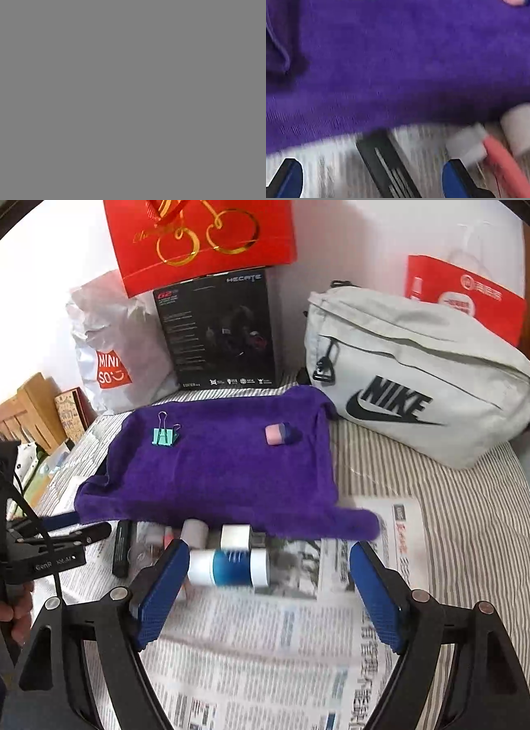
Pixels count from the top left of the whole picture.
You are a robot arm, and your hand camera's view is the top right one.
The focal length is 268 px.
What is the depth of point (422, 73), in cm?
20.5
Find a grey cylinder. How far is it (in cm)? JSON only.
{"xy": [521, 129], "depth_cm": 16.6}
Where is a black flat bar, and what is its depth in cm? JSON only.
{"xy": [398, 188], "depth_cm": 15.2}
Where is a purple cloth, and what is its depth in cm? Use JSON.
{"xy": [398, 46], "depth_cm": 21.8}
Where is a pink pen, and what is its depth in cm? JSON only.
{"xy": [512, 175], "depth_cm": 15.7}
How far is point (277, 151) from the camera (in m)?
0.165
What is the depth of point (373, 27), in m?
0.226
